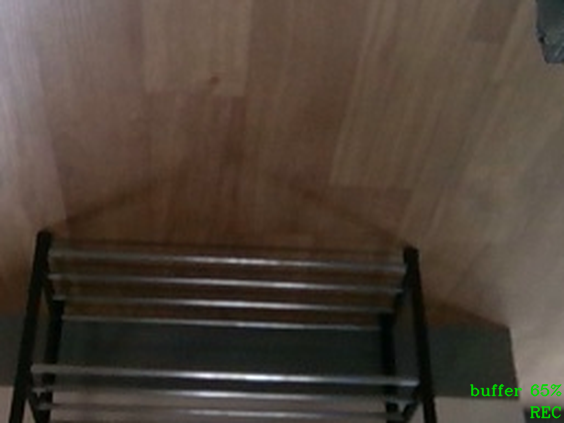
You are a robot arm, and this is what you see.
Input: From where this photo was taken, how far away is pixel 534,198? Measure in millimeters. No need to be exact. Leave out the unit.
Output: 1048
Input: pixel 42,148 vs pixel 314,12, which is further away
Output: pixel 42,148
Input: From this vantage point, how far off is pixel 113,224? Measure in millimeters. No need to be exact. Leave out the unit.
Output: 1087
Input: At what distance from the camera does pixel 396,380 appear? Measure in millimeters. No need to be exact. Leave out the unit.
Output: 1158
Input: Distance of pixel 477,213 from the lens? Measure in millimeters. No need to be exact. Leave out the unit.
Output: 1076
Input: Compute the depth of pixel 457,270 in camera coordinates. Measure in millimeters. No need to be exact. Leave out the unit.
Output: 1195
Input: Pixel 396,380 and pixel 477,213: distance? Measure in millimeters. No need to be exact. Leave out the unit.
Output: 251
